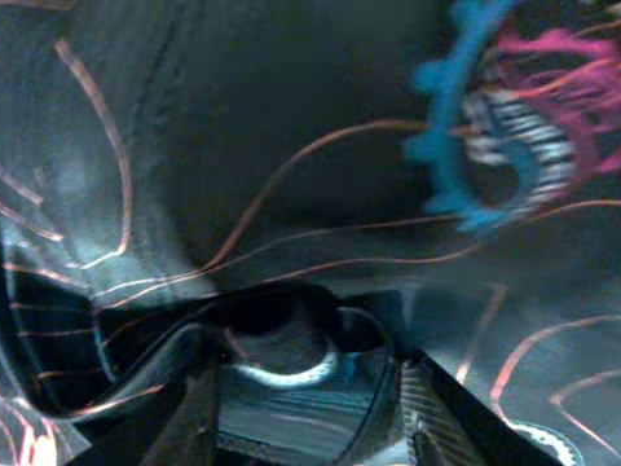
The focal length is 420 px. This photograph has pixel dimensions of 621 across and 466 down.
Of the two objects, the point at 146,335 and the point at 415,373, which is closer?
the point at 415,373

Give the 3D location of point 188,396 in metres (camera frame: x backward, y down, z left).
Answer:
(-0.075, 0.029, 0.022)

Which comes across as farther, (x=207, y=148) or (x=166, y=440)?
(x=207, y=148)

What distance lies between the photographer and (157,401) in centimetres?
7.1

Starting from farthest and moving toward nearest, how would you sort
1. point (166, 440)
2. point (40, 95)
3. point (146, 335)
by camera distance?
point (146, 335)
point (40, 95)
point (166, 440)

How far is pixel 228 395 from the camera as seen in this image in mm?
109

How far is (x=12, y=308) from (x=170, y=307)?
0.130 ft

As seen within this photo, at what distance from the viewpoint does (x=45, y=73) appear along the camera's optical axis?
0.09 meters

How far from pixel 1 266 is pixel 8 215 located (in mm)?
14

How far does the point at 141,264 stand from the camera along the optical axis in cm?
10.6

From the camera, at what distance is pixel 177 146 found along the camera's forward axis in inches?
3.64

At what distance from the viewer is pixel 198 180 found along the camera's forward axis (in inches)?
3.76

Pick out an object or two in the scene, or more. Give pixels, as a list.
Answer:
- jersey [285,154]

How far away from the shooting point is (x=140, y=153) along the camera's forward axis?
0.309ft

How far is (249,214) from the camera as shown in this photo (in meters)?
0.10

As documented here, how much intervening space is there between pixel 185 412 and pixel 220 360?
0.03 metres

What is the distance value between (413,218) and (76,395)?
9.7 cm

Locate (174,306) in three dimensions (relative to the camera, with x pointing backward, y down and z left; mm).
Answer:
(-110, 19, 36)
